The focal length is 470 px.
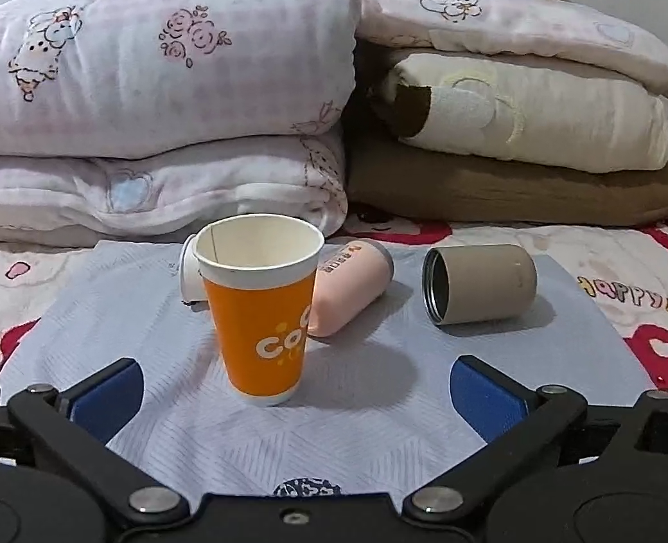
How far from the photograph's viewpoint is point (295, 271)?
307 mm

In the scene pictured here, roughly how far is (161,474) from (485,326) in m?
0.336

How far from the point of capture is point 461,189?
680 millimetres

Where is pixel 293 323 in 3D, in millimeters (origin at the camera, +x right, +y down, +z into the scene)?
(-28, 37, 337)

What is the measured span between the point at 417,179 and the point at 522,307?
0.289 meters

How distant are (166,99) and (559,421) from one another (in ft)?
1.753

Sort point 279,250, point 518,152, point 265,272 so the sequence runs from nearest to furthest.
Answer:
1. point 265,272
2. point 279,250
3. point 518,152

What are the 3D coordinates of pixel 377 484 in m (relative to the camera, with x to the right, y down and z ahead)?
(0.032, 0.147, 0.309)

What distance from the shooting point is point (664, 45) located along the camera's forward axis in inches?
23.79

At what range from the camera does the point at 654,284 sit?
58.4 cm

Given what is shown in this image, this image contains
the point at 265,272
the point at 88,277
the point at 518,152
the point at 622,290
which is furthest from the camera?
the point at 518,152

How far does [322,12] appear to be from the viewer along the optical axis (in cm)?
49.3

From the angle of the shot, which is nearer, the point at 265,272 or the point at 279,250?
the point at 265,272

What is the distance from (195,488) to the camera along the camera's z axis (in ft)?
0.961

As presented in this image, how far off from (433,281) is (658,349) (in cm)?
30.0

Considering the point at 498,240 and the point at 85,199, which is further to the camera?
the point at 498,240

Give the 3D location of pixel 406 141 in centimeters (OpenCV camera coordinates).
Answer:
(10.9, -19.1, 68.7)

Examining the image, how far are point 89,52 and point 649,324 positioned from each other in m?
0.770

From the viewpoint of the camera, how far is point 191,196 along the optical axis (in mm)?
560

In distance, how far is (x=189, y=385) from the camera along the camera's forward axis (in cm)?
37.7

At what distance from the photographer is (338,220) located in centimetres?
61.0

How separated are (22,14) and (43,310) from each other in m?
0.427
